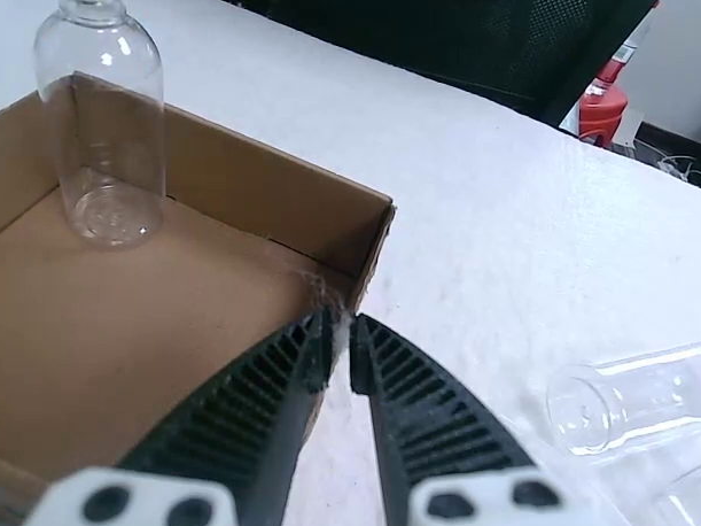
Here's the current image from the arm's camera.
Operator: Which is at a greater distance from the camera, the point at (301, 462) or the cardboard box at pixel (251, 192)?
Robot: the cardboard box at pixel (251, 192)
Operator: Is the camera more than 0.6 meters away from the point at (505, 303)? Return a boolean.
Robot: false
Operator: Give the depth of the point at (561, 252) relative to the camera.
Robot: 0.337 meters
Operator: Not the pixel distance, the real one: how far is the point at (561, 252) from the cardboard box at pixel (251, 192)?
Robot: 0.206 meters
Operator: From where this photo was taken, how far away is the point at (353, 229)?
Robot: 0.246 meters
